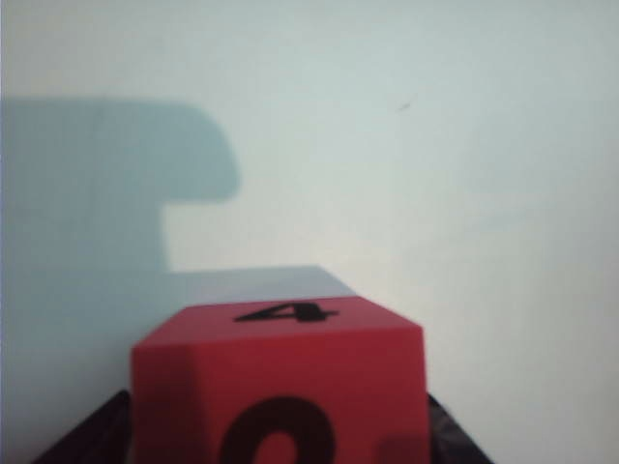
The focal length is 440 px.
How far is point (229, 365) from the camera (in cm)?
7.4
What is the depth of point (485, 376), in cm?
13.3
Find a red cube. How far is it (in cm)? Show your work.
Location: (316, 381)
Edges: (132, 380), (425, 380)
Span in pixels = 425 − 132 = 293 px
True span ≈ 5.0 cm
Depth = focal length × true span / span in pixels = 440 × 5.0 / 293 = 7.5 cm
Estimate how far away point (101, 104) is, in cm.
12.1
